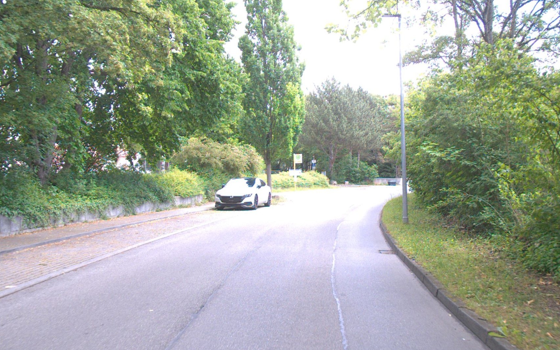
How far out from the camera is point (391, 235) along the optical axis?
13310 mm

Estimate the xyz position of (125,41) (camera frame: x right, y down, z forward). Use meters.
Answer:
(-2.95, -2.43, 10.20)

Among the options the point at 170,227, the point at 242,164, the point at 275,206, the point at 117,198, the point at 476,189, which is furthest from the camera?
the point at 242,164

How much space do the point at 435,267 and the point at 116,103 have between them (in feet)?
61.1

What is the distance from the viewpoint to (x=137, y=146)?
2623cm

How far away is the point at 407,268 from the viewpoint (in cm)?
913

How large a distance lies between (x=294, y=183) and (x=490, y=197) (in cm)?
3934

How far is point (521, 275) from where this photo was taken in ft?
23.8

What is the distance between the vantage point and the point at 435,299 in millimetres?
6716

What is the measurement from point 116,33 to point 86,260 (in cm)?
398

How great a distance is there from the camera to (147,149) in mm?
24278

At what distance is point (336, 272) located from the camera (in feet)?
28.5

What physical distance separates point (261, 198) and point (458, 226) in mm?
12935

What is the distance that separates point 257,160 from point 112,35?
27546mm

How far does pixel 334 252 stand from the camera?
11.1 meters

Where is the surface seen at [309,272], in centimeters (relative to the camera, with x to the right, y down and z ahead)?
(48, 151, 861)

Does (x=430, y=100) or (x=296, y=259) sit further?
(x=430, y=100)

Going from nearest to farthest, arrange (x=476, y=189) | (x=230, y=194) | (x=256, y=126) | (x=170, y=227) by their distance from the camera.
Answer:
1. (x=476, y=189)
2. (x=170, y=227)
3. (x=230, y=194)
4. (x=256, y=126)

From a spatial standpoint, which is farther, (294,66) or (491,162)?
(294,66)

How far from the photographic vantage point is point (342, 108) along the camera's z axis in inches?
2788

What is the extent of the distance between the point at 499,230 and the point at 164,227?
30.4 feet

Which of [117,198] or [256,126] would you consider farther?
[256,126]

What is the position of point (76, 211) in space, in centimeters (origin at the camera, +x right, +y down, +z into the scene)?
(-604, 104, 1594)
